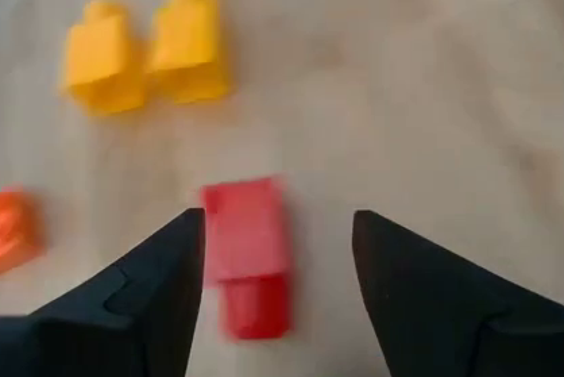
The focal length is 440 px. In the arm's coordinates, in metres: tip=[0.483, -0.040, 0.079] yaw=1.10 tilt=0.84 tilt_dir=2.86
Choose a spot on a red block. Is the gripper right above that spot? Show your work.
Red block: at (248, 253)
Going straight down, the gripper lands at: (308, 291)
Gap right in the picture ≈ -0.019 m
Gap up in the picture ≈ 0.009 m
Picture right, in the arm's axes = (cos(yaw), sin(yaw)) = (cos(1.10), sin(1.10)) = (0.454, 0.891)
Picture up, in the arm's axes = (-sin(yaw), cos(yaw)) = (-0.891, 0.454)
Move = gap right · picture right + gap up · picture up = -0.019 · (0.454, 0.891) + 0.009 · (-0.891, 0.454) = (-0.017, -0.013) m
Target = tip + move = (0.483, -0.040) + (-0.017, -0.013) = (0.466, -0.053) m
Distance to move = √((-0.017)² + (-0.013)²) = 0.021 m
Lined up (within 0.02 m)? 0.021 ≥ 0.02, so no
